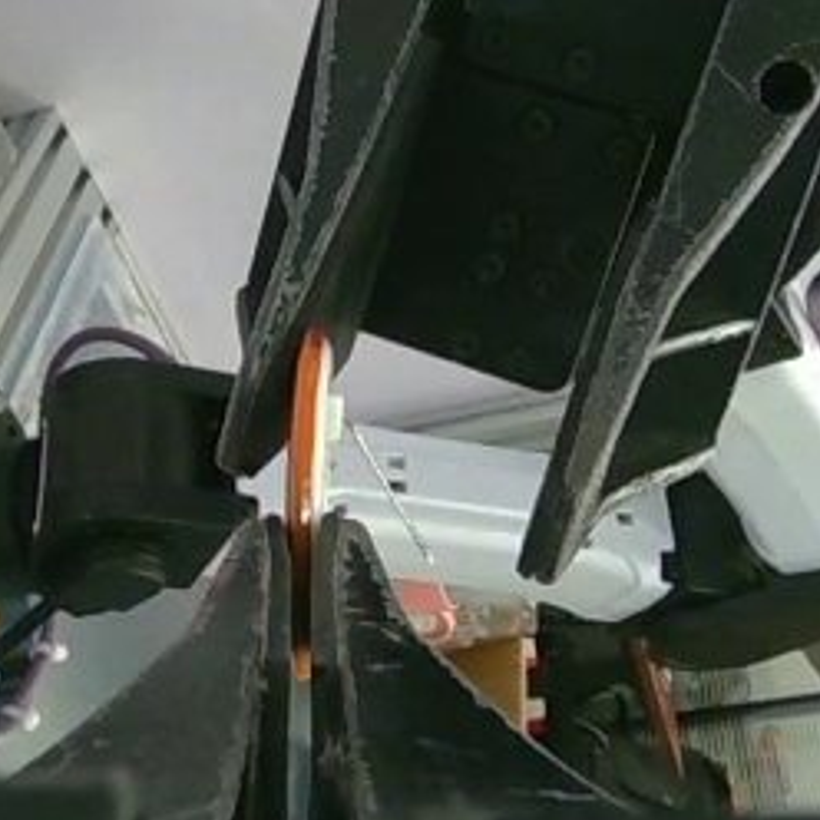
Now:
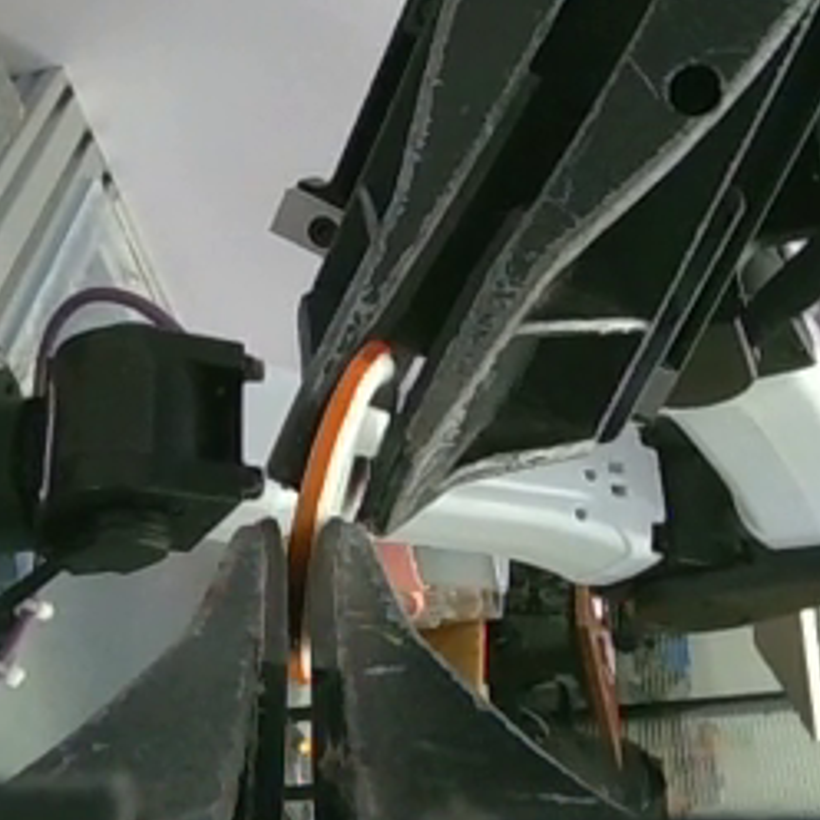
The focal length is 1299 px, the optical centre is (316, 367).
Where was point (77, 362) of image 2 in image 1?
[69, 396]
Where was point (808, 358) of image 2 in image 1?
[797, 353]
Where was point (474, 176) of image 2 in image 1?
moved
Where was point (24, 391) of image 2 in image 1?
[28, 433]
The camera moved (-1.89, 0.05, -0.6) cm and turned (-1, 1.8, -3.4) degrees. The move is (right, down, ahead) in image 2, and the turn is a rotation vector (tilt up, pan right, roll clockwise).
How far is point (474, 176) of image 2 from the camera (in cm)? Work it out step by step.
In image 1: it moved, so can't triangulate
Depth ≈ 18.7 cm
